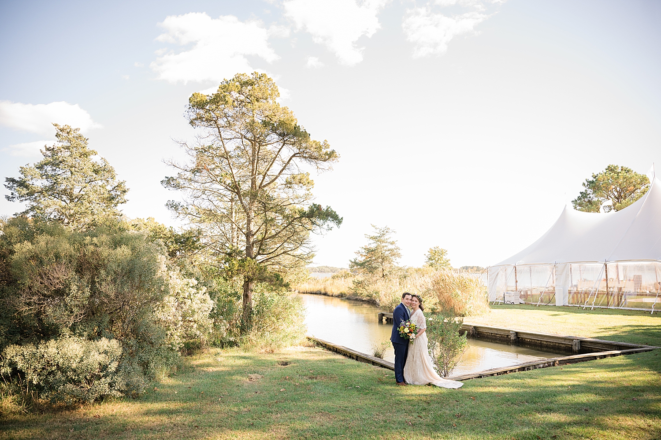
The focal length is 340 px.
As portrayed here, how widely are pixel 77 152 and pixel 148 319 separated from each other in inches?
971

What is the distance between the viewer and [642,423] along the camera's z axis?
461cm

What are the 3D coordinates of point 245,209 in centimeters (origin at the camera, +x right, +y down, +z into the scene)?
(-304, -37, 1234)

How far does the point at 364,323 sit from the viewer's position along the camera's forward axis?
818 inches

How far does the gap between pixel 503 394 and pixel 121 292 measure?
7219mm

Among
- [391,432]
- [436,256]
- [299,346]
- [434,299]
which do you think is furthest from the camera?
[436,256]

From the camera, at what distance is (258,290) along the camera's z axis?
13523mm

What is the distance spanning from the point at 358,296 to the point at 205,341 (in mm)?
25735

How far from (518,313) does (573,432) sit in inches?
634

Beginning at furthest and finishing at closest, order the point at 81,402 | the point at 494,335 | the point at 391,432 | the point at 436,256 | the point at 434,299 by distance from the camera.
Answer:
the point at 436,256 → the point at 434,299 → the point at 494,335 → the point at 81,402 → the point at 391,432

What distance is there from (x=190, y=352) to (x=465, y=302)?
13725 millimetres

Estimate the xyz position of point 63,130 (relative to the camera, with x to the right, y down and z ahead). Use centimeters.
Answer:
(-1945, -656, 2503)

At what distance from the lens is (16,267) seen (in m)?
5.63

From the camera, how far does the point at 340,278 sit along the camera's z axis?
146 feet

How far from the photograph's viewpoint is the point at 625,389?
6.02 metres

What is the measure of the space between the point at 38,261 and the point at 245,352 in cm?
622

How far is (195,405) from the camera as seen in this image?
593cm

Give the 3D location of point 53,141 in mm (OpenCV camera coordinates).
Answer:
(-20132, -5718, 25000)

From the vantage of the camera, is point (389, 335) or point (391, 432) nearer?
point (391, 432)

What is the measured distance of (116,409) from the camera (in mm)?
5566

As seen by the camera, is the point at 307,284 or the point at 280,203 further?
the point at 307,284

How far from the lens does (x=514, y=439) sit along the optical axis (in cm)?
436

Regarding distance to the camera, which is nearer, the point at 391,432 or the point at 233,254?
the point at 391,432
